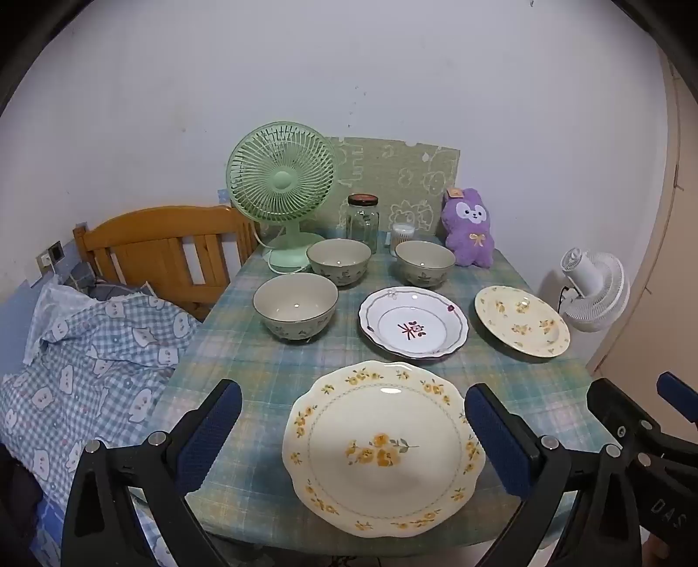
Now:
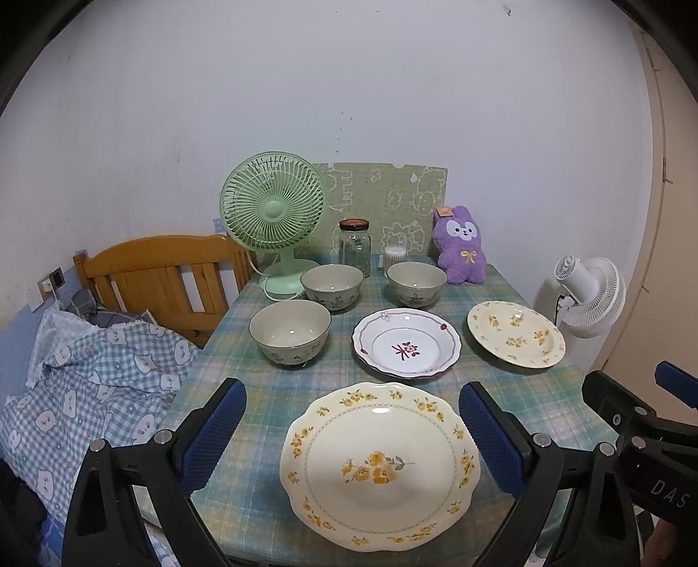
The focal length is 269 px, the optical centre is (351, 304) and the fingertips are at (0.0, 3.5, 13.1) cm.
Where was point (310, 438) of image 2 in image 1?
[314, 418]
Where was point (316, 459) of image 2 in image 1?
[320, 440]
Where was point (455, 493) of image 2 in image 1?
[459, 479]
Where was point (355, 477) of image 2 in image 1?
[359, 459]
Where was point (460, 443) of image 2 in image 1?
[465, 428]
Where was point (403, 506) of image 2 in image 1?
[407, 490]
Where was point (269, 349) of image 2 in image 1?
[273, 322]
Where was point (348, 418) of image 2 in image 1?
[353, 397]
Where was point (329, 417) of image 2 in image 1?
[333, 396]
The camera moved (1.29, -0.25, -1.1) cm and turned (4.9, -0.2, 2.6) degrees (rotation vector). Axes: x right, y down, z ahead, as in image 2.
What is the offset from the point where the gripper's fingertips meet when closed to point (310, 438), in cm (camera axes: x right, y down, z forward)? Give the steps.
Same point in image 1: (314, 418)
Lens distortion: too large to triangulate
Depth ≈ 28.1 cm
Right of the camera ≈ -4.8 cm
Down from the camera ≈ 15.5 cm
Offset = (right, down, depth) - fingertips = (-4.8, 15.5, 28.1) - (0.0, 3.5, 13.1) = (-4.8, 12.0, 15.0) cm
Between the fingers? no
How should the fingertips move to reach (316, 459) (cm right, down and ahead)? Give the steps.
Same point in image 1: (320, 440)
Lens distortion: too large to triangulate
Depth ≈ 26.4 cm
Right of the camera ≈ -3.9 cm
Down from the camera ≈ 17.4 cm
Offset = (right, down, depth) - fingertips = (-3.9, 17.4, 26.4) - (0.0, 3.5, 13.1) = (-3.9, 13.9, 13.3) cm
Between the fingers? no
